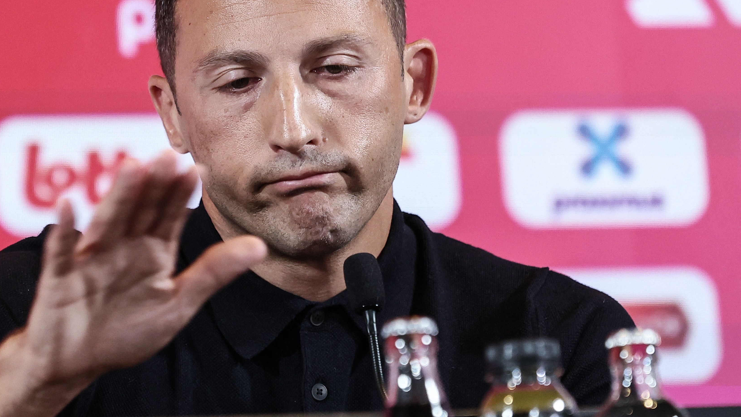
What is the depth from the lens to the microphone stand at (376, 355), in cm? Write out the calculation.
Edges: (372, 309), (383, 402)
True span parallel to the image plane ≈ 5.7 cm
Span in the image = √((383 - 372)² + (402 - 309)²) = 94 px
Focal length ≈ 6080 px
Distance from the camera = focal length × true span / span in the image = 6080 × 5.7 / 94 = 368.7 cm
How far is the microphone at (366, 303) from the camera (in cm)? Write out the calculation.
Edges: (346, 259), (386, 398)
True span parallel to the image plane ≈ 8.9 cm
Span in the image = √((386 - 346)² + (398 - 259)²) = 145 px
Distance from the camera = focal length × true span / span in the image = 6080 × 8.9 / 145 = 373.2 cm
